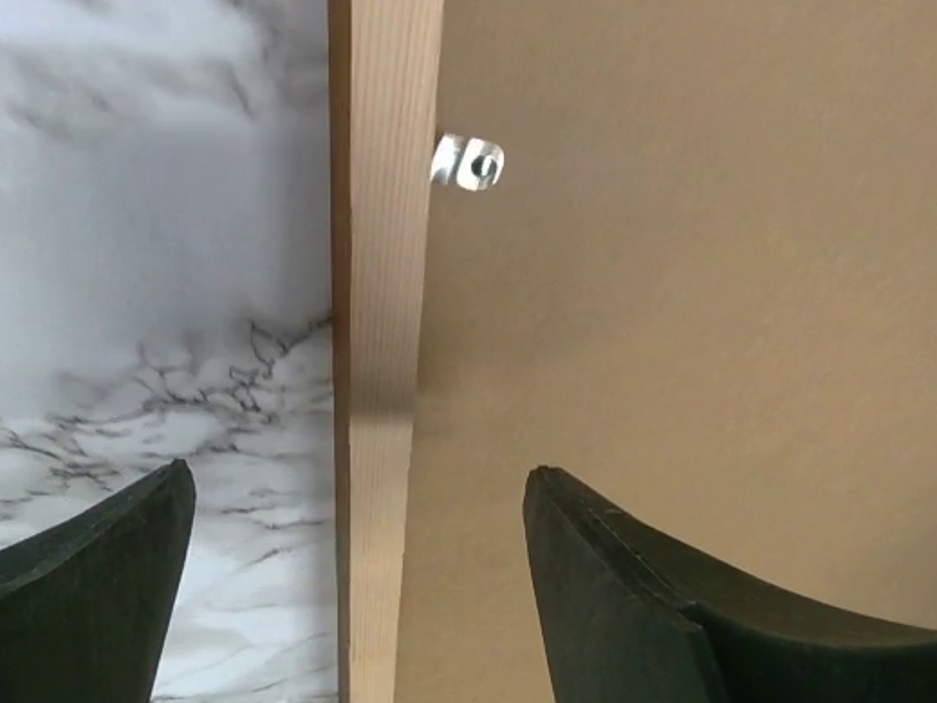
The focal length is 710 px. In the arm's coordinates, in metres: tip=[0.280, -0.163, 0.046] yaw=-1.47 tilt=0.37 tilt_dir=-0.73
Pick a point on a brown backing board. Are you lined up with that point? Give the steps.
Brown backing board: at (699, 304)
Going straight down, the gripper lands at: (349, 447)
Error right in the image ≈ 0.093 m
Error up in the image ≈ 0.017 m
Image right, in the arm's axes = (cos(yaw), sin(yaw)) = (cos(-1.47), sin(-1.47)) = (0.101, -0.995)
Image up, in the arm's axes = (-sin(yaw), cos(yaw)) = (0.995, 0.101)
Move = error right × image right + error up × image up = 0.093 × (0.101, -0.995) + 0.017 × (0.995, 0.101) = (0.026, -0.091) m
Target = tip + move = (0.280, -0.163) + (0.026, -0.091) = (0.306, -0.254) m
Distance to move = √(0.026² + (-0.091)²) = 0.095 m
Lined up (within 0.02 m)? 0.095 ≥ 0.02, so no
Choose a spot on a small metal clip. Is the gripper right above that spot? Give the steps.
Small metal clip: at (466, 161)
Going straight down, the gripper lands at: (349, 447)
Error right in the image ≈ 0.029 m
Error up in the image ≈ 0.058 m
Image right, in the arm's axes = (cos(yaw), sin(yaw)) = (cos(-1.47), sin(-1.47)) = (0.101, -0.995)
Image up, in the arm's axes = (-sin(yaw), cos(yaw)) = (0.995, 0.101)
Move = error right × image right + error up × image up = 0.029 × (0.101, -0.995) + 0.058 × (0.995, 0.101) = (0.061, -0.023) m
Target = tip + move = (0.280, -0.163) + (0.061, -0.023) = (0.341, -0.186) m
Distance to move = √(0.061² + (-0.023)²) = 0.065 m
Lined up (within 0.02 m)? 0.065 ≥ 0.02, so no
